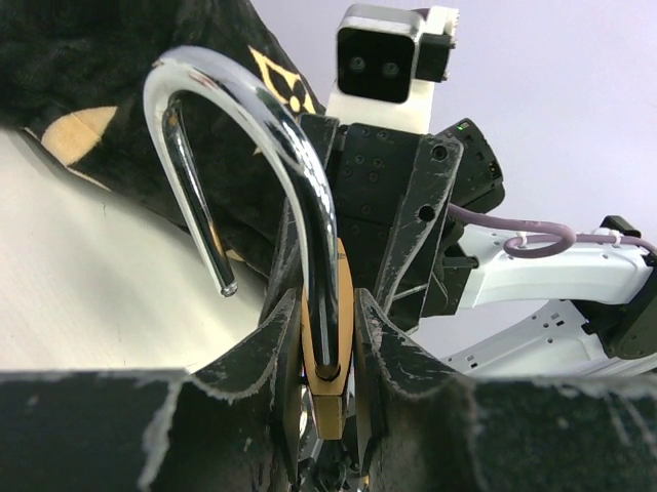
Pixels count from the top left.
distance camera to the point at [136, 53]	334 mm.
distance camera to the point at [534, 176]	711 mm.
distance camera to the point at [110, 274]	358 mm.
